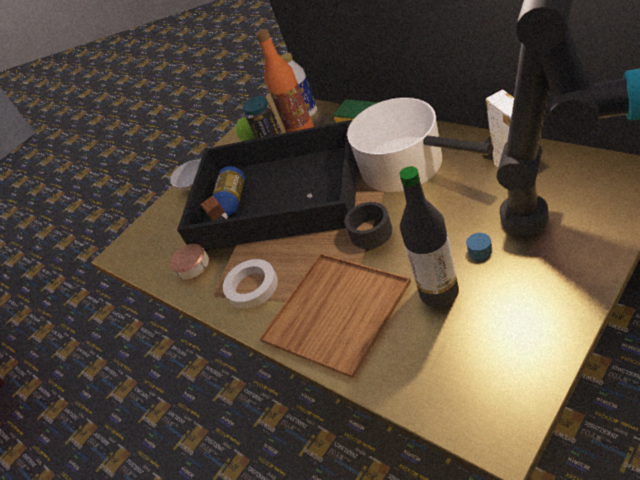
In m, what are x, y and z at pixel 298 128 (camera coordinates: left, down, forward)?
(0.057, -0.294, 1.615)

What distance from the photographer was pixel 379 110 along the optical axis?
4.781 feet

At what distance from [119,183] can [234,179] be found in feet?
5.266

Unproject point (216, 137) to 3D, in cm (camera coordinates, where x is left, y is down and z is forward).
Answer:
(49.8, -49.3, 294.9)

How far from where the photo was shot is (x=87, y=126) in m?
3.432

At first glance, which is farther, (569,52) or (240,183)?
(240,183)

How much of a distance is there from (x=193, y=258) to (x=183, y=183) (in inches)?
13.58

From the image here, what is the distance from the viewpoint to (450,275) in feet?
3.586

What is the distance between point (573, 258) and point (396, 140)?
552 mm

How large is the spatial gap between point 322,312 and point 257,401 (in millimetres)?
751

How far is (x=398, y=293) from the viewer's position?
1.184 m

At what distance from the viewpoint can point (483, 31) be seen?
4.661 feet

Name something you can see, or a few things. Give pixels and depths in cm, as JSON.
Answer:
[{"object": "pot", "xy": [398, 133], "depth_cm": 150.5}, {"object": "bottle", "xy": [229, 190], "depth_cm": 147.5}]

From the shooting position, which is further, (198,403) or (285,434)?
(198,403)

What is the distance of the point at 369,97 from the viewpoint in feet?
5.977

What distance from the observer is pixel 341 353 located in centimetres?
112.7

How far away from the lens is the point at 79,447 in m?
1.924

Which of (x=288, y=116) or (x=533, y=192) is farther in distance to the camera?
(x=288, y=116)
